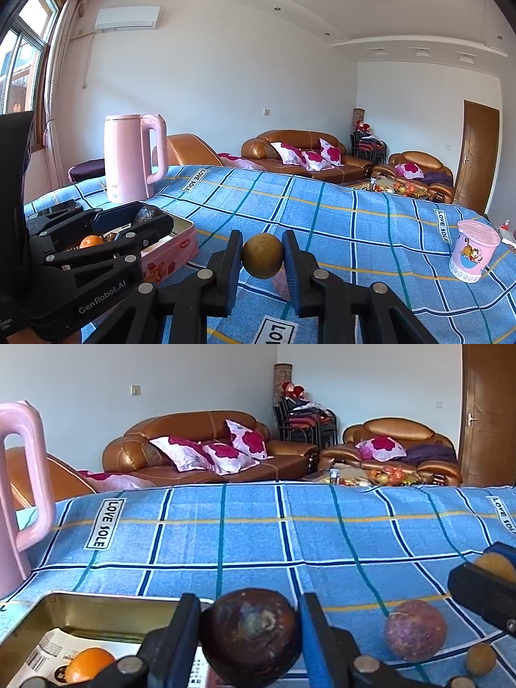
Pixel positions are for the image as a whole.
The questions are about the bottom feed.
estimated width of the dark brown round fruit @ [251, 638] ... 36 mm
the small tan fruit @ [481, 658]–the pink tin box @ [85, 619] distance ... 318 mm
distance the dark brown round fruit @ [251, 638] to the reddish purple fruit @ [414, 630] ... 158 mm
